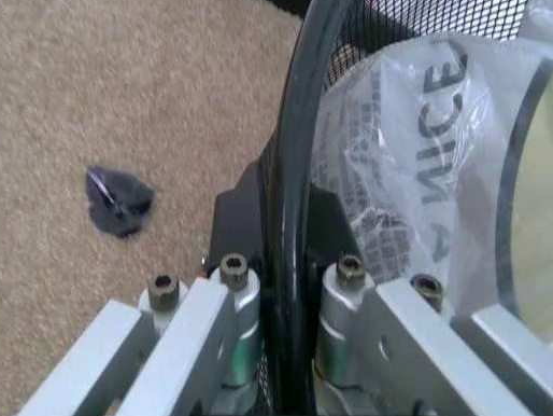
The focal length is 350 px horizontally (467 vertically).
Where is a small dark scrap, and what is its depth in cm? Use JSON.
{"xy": [117, 202], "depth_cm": 32.9}
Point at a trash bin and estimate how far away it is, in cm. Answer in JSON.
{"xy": [297, 139], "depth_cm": 10.2}
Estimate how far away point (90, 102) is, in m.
0.34
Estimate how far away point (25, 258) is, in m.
0.29
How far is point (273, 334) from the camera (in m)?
0.10
